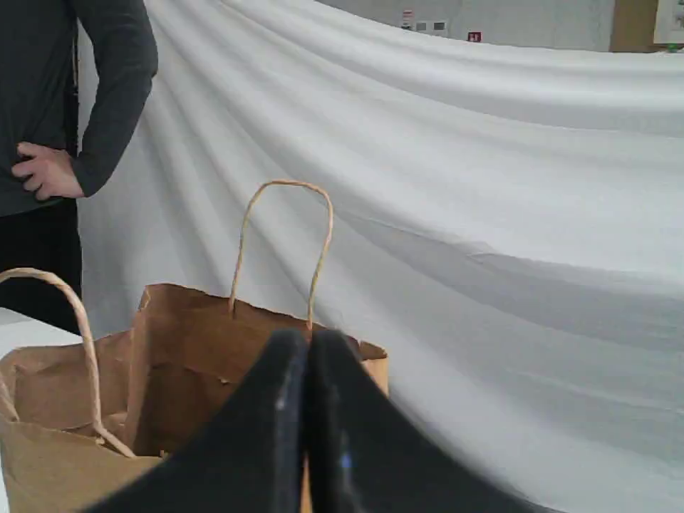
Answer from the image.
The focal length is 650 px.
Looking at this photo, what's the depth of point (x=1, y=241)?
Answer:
About 101.5 cm from the camera.
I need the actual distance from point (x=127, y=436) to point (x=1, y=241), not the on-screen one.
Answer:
I'd say 71.0 cm.
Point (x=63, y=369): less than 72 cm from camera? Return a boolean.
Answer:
true
